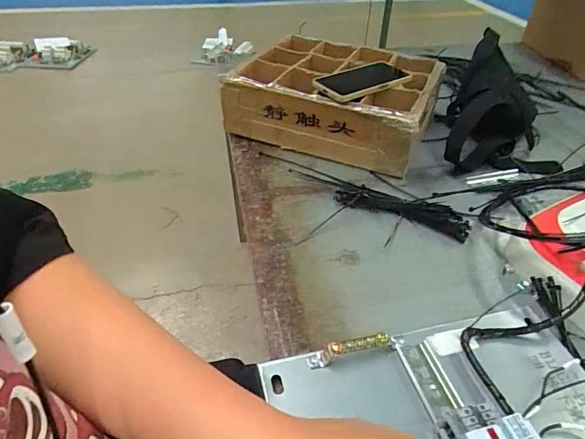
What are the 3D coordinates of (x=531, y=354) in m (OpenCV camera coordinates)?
(0.243, 0.137, 0.411)

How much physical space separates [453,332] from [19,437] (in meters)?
0.384

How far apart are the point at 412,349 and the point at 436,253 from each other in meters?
0.164

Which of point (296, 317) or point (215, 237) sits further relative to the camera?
point (215, 237)

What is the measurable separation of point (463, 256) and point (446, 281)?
0.054m

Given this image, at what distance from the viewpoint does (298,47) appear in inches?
30.75

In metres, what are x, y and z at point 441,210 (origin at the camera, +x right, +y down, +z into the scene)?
(0.208, -0.013, 0.567)

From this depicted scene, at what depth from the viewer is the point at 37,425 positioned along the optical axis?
163 millimetres

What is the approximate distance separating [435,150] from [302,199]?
1.031ft

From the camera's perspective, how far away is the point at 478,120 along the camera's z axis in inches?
25.36

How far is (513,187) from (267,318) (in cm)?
43.4

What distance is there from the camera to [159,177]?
5.677ft

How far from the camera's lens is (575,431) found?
348 mm

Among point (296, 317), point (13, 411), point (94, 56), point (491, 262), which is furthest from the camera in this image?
point (94, 56)

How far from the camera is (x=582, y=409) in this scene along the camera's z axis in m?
0.368

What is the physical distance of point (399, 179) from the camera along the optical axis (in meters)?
0.657

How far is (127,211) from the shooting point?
1.533m

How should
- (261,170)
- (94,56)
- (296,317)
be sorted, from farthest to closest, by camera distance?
(94,56)
(261,170)
(296,317)

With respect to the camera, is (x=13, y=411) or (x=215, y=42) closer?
(x=13, y=411)

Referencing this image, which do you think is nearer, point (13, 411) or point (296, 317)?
point (13, 411)

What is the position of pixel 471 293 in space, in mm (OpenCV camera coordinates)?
(215, 88, 487)

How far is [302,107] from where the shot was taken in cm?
65.3

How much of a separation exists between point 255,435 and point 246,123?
590 mm
